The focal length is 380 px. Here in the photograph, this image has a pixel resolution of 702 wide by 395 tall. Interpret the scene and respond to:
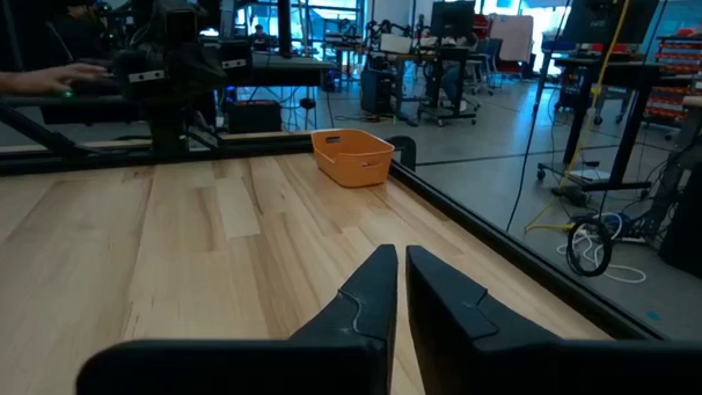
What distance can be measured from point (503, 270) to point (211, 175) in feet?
1.574

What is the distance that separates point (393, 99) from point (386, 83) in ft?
0.747

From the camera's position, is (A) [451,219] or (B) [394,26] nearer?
(A) [451,219]

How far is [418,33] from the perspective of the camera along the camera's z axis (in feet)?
15.703

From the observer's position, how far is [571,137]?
3080 mm

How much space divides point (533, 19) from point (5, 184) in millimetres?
5943

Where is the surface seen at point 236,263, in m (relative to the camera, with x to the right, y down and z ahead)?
(-0.121, 0.070, 0.405)

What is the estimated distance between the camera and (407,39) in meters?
4.803

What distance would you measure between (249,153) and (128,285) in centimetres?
40.9

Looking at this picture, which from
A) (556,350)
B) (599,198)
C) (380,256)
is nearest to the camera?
(556,350)

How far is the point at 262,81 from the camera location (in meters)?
1.044

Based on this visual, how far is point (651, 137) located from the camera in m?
4.075

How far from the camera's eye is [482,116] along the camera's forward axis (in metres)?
5.270

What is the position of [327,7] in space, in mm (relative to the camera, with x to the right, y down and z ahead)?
(-321, -2583, 5104)

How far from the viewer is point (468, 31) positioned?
4390 mm

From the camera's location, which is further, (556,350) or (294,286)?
(294,286)

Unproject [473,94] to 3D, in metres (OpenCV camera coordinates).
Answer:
(2.033, -1.714, 6.188)

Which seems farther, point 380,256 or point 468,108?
point 468,108

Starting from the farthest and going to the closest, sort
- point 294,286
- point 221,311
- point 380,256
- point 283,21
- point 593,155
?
point 593,155 > point 283,21 > point 294,286 > point 221,311 > point 380,256

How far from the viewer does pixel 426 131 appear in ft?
14.691

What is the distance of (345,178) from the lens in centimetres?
60.0

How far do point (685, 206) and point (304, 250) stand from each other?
2310 mm

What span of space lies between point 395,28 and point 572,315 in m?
5.519
